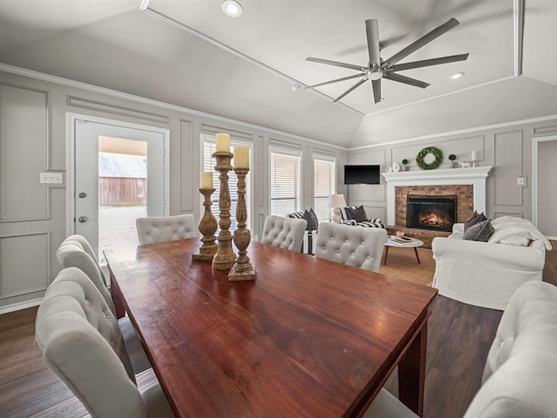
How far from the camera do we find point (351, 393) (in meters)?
0.52

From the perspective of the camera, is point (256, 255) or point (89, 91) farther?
point (89, 91)

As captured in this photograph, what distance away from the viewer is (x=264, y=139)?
15.5ft

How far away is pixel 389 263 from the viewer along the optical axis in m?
3.85

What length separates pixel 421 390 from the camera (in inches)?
39.3

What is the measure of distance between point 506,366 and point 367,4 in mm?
2846

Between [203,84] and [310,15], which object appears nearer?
[310,15]

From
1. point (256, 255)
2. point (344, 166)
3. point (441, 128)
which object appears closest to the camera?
point (256, 255)

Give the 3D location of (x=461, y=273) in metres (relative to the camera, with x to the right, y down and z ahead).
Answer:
(1.92, 0.68, 2.43)

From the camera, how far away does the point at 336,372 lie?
22.8 inches

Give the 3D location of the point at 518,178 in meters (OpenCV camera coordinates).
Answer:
(4.39, -0.55, 4.17)

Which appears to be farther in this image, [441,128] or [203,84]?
[441,128]

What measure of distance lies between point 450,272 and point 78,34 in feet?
14.6

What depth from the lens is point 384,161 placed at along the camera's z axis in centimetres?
595

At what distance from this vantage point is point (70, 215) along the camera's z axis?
9.38 feet

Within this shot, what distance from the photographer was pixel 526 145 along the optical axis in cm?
413

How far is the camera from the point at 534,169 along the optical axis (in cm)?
401

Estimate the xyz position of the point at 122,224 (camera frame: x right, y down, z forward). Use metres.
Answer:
(-1.97, 0.20, 3.19)

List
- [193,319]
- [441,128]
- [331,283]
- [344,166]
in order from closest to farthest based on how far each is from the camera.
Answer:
[193,319], [331,283], [441,128], [344,166]

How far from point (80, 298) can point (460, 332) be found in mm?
2537

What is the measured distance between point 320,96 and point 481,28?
223 centimetres

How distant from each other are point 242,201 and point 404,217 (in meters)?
5.41

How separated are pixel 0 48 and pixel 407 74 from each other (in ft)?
15.2
